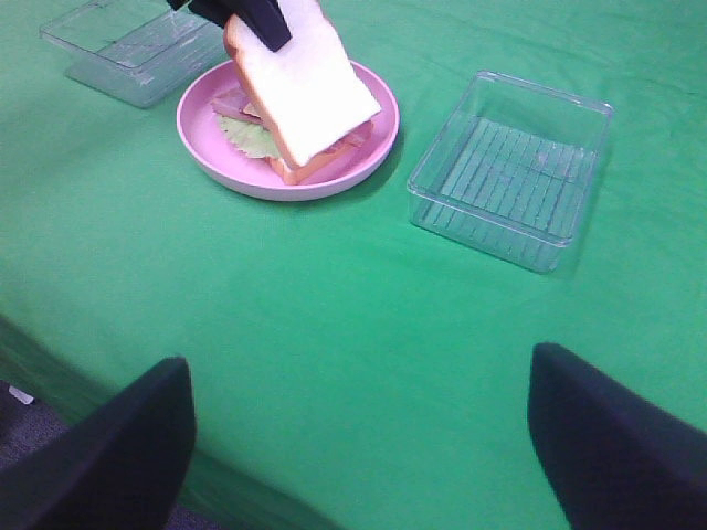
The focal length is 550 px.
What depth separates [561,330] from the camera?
0.41 metres

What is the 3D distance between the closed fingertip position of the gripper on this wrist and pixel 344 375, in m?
0.26

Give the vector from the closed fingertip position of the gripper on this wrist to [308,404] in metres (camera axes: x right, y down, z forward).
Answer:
(-0.030, 0.074, 0.243)

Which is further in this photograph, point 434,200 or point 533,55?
point 533,55

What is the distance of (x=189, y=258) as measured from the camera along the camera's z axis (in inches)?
17.15

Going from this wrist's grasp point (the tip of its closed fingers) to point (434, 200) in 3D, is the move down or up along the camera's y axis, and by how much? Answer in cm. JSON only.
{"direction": "up", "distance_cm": 6.6}

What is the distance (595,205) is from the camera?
0.49 m

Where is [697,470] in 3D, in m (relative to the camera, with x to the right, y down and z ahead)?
(0.044, 0.029, 0.071)

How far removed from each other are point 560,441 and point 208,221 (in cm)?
39.4

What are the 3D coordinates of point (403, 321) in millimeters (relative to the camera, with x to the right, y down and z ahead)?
(36, 57, 407)

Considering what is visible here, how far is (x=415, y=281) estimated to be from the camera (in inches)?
16.97

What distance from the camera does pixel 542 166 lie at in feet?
1.71

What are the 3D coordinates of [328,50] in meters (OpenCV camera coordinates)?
(-0.021, -0.159, 0.453)

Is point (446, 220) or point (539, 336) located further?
point (446, 220)

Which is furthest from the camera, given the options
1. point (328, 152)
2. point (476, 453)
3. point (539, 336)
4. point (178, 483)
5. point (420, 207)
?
point (328, 152)

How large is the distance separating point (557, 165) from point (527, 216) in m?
0.08

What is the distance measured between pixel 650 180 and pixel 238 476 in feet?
1.43

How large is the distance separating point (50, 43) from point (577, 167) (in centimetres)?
57.0

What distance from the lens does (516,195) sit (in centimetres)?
49.4

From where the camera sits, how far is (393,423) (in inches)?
14.09

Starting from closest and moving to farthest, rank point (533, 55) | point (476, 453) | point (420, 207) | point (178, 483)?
point (178, 483), point (476, 453), point (420, 207), point (533, 55)

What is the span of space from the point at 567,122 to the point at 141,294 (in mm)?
420

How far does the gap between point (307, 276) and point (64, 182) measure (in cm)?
23.4

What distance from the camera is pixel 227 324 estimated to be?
400 mm

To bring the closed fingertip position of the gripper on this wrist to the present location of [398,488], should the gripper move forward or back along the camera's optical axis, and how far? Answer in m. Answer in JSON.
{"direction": "forward", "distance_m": 0.212}

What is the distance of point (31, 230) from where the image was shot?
0.45m
